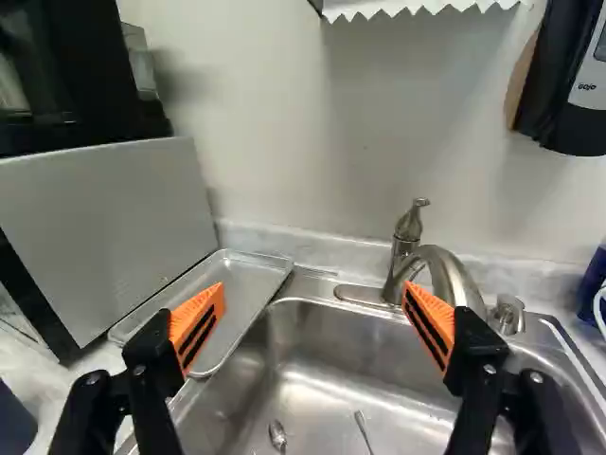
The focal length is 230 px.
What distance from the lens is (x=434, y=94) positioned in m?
0.395

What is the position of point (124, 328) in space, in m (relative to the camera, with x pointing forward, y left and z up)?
(0.404, 0.339, -0.167)

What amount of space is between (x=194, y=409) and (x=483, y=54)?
69.7 cm

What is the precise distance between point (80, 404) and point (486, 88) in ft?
1.887

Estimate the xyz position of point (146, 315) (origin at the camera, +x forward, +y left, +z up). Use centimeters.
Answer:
(44.1, 32.5, -15.5)

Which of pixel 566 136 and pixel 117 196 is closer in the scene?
pixel 566 136

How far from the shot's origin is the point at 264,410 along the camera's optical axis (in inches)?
18.28

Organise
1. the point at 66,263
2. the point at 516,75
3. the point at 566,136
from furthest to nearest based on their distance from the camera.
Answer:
the point at 516,75
the point at 66,263
the point at 566,136

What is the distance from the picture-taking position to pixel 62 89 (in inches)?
12.08

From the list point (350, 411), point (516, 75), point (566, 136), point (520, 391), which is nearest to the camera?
point (520, 391)

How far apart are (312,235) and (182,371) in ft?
1.514

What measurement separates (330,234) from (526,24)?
489mm

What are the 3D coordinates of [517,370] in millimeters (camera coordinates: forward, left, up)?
(378, -356, -230)

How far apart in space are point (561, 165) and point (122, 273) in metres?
0.797

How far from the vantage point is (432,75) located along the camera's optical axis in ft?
1.260

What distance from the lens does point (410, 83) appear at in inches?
15.71

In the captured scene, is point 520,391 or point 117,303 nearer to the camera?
point 520,391

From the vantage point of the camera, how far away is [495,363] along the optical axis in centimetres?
10.3

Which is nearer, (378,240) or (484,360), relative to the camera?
(484,360)

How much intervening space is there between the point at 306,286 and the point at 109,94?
0.499 m

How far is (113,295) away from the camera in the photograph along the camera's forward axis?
0.386 m

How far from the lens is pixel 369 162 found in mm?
477

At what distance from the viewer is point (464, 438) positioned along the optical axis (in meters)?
0.078
